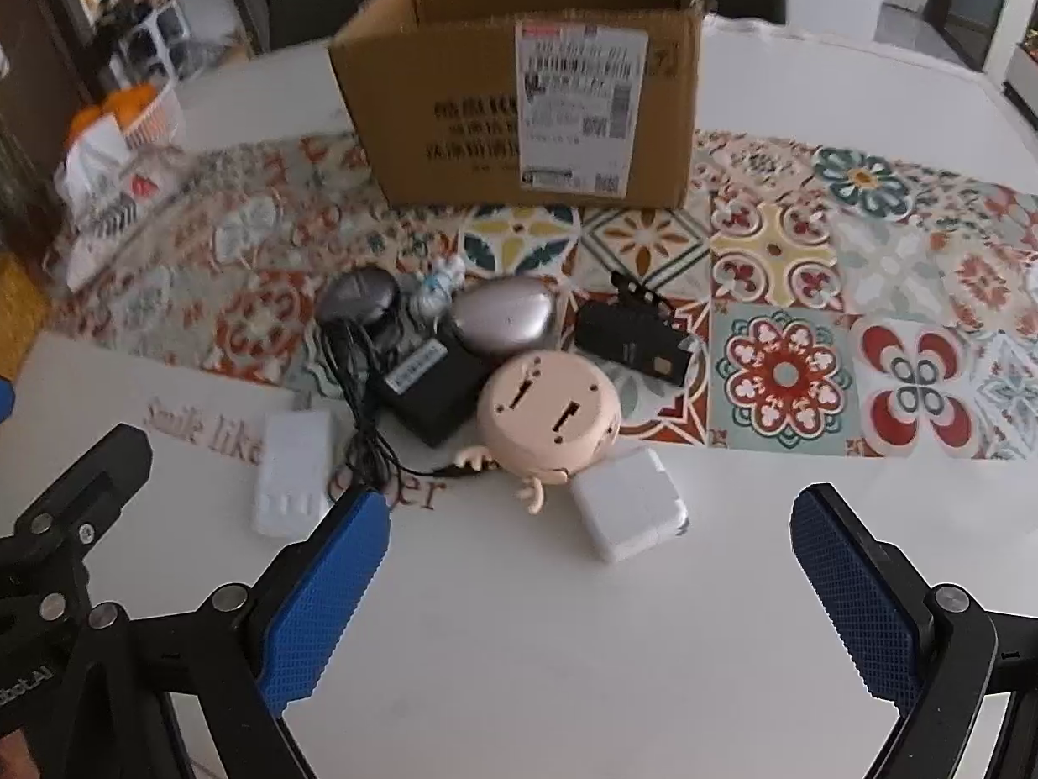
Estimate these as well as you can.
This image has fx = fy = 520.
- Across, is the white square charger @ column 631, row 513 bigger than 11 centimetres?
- no
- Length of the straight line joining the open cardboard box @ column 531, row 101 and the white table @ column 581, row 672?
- 32.2 centimetres
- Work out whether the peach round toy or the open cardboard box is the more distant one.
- the open cardboard box
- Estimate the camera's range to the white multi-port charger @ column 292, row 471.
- 25.9 centimetres
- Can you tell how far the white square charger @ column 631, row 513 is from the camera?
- 22.8 centimetres
